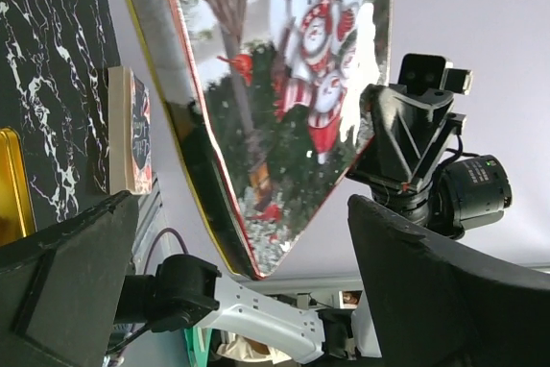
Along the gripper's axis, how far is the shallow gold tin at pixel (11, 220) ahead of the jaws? Close to 66 mm.
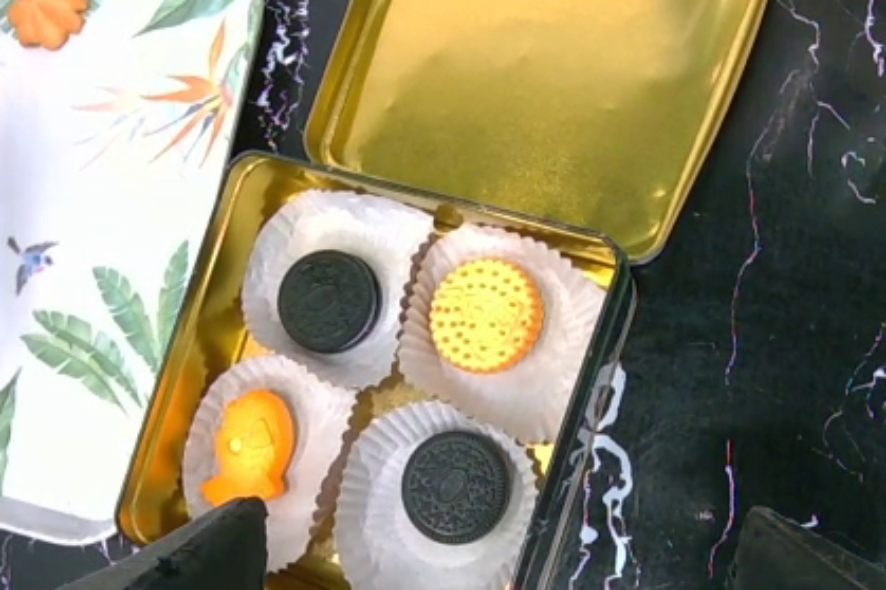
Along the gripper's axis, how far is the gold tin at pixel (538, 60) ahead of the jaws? Close to 271 mm.
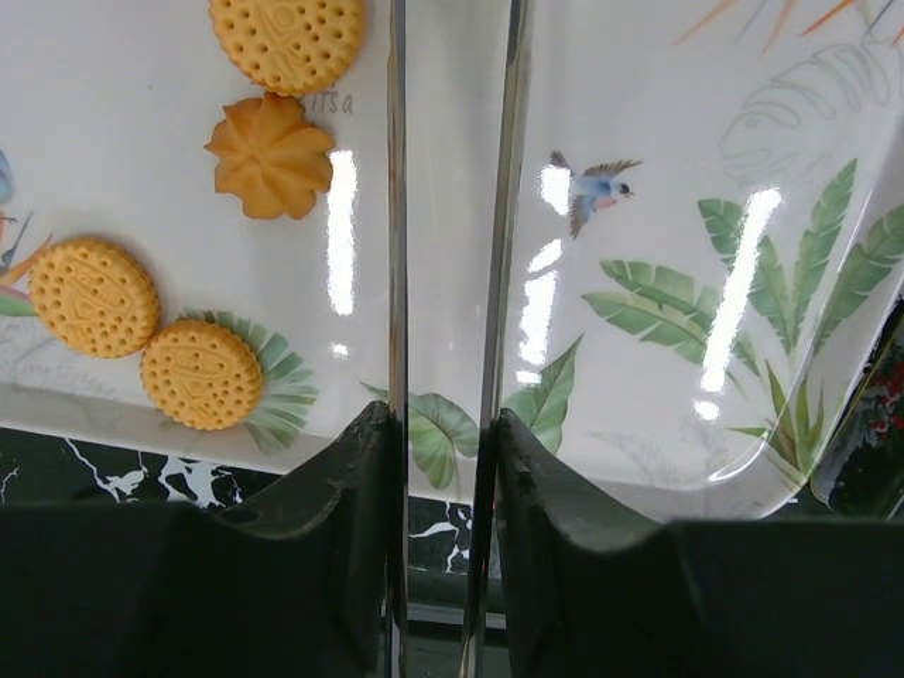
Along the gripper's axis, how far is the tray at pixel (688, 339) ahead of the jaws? Close to 58 mm.
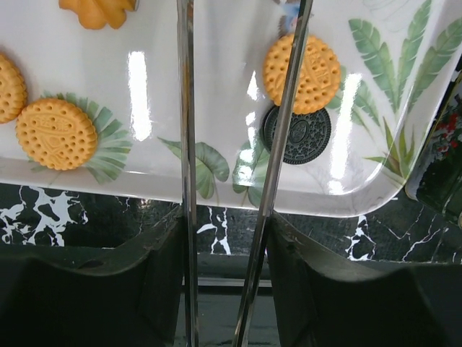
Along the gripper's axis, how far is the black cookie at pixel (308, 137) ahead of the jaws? Close to 60 mm.
